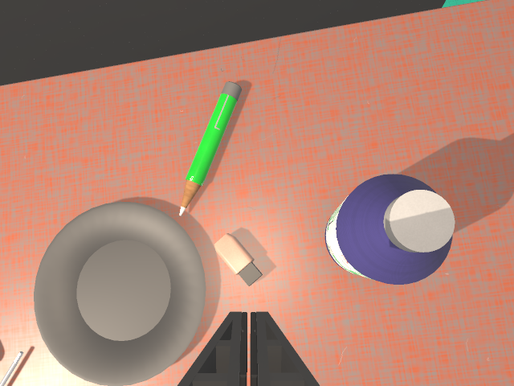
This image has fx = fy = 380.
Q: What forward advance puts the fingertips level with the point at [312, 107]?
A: About 273 mm.
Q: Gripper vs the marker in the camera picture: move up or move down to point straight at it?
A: It's up.
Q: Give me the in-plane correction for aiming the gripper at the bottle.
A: The offset is 73 mm to the right and 16 mm up.
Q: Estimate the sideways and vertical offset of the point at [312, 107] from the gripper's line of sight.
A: Shift 61 mm to the right and 65 mm up.
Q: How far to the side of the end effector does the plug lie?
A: Something like 10 mm to the left.
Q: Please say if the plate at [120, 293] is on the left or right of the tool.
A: Easy: left.
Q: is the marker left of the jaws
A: Yes.
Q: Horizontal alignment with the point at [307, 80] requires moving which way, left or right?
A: Looks like right.
